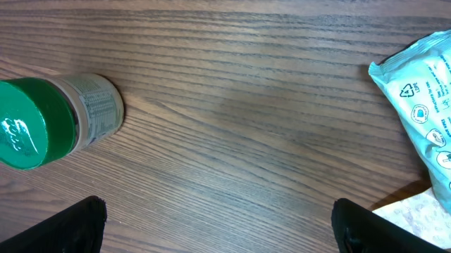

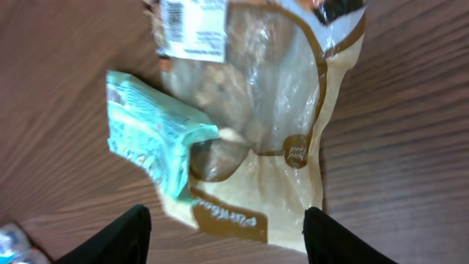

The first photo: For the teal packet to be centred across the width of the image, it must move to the left.
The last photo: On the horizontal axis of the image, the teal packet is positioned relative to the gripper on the left.
